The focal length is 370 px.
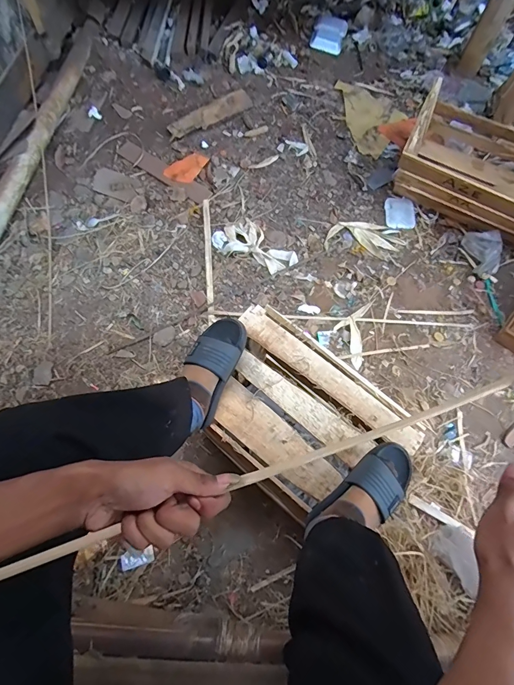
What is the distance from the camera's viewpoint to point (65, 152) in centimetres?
181.5

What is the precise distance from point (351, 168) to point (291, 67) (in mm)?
791

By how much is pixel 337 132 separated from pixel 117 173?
1.10m

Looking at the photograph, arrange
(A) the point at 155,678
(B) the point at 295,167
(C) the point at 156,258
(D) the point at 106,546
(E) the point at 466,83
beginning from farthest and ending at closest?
(E) the point at 466,83
(B) the point at 295,167
(C) the point at 156,258
(D) the point at 106,546
(A) the point at 155,678

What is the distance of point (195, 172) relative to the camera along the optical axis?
5.628 ft

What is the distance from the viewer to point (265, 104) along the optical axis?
6.274 ft

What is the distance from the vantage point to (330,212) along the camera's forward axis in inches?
65.22

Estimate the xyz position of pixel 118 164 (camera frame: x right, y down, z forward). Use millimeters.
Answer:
(-652, -838, 1735)

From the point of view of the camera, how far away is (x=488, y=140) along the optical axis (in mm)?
1749

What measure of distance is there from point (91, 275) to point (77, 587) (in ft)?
3.52

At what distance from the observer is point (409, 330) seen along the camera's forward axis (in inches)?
56.07

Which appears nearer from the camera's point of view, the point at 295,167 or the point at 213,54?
the point at 295,167

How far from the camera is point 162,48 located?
2010mm

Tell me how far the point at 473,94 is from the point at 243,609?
2.50 metres

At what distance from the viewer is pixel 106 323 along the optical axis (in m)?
1.41

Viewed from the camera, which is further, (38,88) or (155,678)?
(38,88)

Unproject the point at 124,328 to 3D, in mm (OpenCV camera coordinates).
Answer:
(-503, -53, 1399)

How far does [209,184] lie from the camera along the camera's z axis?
66.71 inches

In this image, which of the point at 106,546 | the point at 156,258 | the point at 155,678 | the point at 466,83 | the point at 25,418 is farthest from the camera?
the point at 466,83

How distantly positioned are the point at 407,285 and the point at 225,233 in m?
0.79

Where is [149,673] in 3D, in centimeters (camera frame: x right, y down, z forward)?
(-22.6, 69.4, 77.3)

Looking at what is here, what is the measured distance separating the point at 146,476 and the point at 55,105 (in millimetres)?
2102
